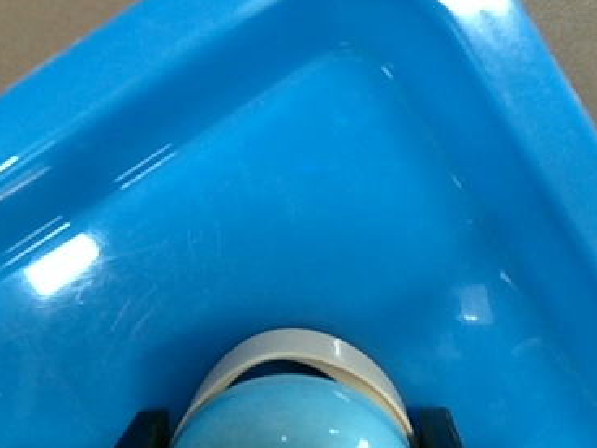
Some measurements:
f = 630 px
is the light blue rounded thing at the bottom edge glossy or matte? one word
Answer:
Glossy
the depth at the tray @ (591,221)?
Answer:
12.1 cm.
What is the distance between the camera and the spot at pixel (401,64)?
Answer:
13.8 cm.
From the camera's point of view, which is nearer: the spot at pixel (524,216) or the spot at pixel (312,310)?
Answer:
The spot at pixel (524,216).
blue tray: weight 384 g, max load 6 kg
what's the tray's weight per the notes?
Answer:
The tray weighs 384 g.
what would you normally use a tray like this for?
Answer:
It's normally used for holding or carrying items.
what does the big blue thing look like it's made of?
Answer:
It looks like it's made of shiny plastic.
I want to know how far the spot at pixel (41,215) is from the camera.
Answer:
14.3 cm.
